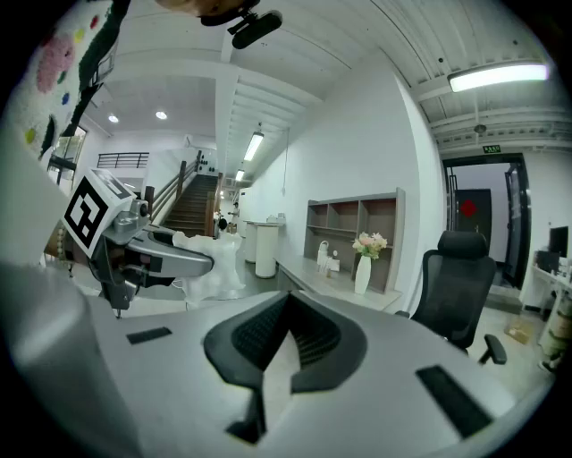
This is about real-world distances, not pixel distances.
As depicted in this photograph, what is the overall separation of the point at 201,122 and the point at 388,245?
481.1cm

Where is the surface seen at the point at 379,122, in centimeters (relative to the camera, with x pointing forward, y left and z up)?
(76.1, -67.0, 77.9)

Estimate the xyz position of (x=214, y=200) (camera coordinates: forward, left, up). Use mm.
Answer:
(2665, 1633, 523)

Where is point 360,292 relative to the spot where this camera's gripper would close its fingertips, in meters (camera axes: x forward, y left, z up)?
(0.535, -0.386, -0.311)

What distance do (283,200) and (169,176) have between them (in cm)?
374.0

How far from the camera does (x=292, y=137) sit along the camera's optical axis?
2.093 metres

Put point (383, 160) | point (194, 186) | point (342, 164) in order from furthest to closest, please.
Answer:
point (194, 186) > point (342, 164) > point (383, 160)

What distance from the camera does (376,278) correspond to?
30.31 inches

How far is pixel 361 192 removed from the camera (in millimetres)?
954

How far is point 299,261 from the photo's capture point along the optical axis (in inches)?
47.78

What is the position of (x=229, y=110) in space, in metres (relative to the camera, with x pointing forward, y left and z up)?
(1.598, 0.946, 1.764)

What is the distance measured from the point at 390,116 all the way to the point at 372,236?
2.910 ft

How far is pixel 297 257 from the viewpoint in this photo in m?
1.381

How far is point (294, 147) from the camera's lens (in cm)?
200.2

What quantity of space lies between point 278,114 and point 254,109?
1.370 feet

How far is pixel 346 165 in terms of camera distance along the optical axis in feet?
3.577

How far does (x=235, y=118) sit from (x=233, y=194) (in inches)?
116.75

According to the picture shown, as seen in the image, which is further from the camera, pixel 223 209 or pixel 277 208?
pixel 223 209

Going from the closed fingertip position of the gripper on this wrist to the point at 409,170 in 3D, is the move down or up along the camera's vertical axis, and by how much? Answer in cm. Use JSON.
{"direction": "up", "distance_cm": 38.2}

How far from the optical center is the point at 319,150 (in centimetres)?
143.9

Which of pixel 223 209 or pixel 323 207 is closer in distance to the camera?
pixel 323 207

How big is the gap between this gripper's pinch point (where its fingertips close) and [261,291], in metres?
1.512

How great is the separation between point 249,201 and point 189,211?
1896 mm

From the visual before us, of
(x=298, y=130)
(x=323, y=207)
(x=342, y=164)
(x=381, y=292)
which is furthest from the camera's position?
(x=298, y=130)

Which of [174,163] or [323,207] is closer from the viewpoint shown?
[323,207]

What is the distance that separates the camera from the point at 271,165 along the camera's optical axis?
2.957 meters

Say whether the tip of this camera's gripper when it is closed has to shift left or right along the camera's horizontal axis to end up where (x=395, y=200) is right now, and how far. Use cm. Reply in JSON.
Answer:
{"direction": "right", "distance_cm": 62.2}
